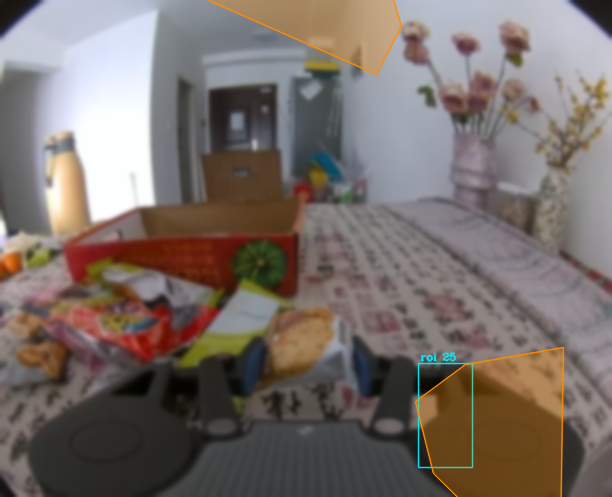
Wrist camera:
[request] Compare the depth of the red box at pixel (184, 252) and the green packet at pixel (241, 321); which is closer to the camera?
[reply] the green packet
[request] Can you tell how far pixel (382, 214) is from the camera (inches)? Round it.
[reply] about 27 inches
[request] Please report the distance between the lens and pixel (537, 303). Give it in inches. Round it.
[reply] about 10 inches
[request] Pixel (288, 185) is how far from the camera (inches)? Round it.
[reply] about 81 inches
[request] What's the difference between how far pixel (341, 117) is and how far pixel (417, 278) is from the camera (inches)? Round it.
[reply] about 96 inches
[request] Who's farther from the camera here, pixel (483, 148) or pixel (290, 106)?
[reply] pixel (290, 106)
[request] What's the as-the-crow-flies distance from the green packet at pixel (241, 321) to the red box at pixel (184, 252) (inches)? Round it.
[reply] about 5 inches
